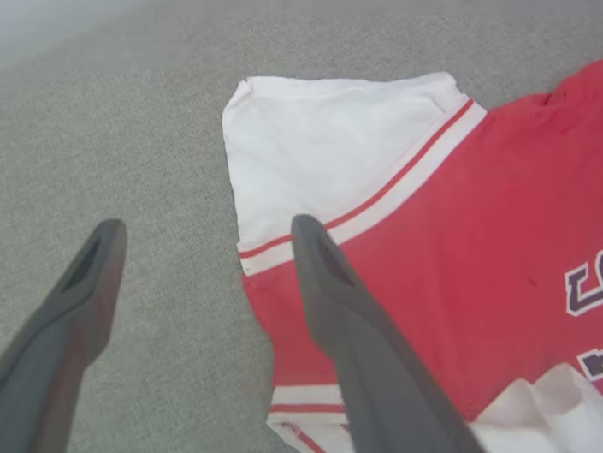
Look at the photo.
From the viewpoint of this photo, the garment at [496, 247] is 247 mm away.
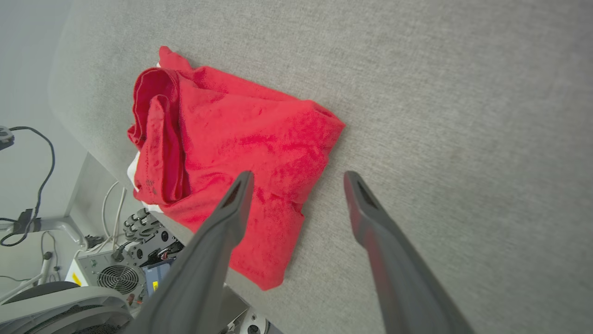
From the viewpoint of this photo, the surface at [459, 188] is 139 mm away.
